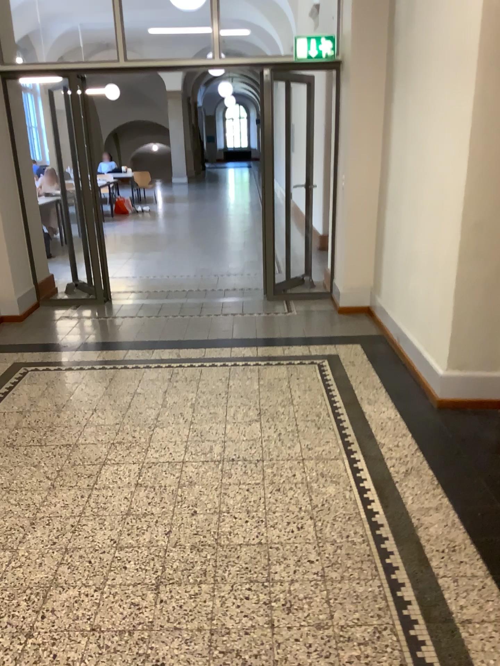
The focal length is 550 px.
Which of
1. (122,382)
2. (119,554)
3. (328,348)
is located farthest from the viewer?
(328,348)

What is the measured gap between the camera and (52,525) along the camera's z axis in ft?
7.69

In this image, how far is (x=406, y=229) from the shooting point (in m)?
3.97

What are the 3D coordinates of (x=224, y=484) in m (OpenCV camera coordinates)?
(-0.12, 0.75, 2.61)

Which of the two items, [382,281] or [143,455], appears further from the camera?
[382,281]

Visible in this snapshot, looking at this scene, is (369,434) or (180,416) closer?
(369,434)

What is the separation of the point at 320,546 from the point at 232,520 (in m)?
0.40

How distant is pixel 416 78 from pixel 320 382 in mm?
2121

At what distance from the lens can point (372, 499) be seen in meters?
2.46

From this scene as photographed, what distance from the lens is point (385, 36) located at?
4.43m

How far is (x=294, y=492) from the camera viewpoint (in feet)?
8.34

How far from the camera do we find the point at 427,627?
182 centimetres

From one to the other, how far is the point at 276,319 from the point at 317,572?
301 cm

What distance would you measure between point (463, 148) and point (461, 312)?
2.88 feet

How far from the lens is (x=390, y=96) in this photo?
445cm

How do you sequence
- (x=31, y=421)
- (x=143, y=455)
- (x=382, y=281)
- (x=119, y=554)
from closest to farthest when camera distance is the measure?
(x=119, y=554)
(x=143, y=455)
(x=31, y=421)
(x=382, y=281)

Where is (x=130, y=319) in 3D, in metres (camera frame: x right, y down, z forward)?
(-1.06, -0.05, 4.94)

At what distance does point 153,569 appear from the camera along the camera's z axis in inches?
82.4

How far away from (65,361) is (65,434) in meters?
1.14

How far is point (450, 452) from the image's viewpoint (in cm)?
279

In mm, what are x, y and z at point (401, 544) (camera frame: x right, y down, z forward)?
(600, 861, 2186)

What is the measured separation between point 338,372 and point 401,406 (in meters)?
0.63
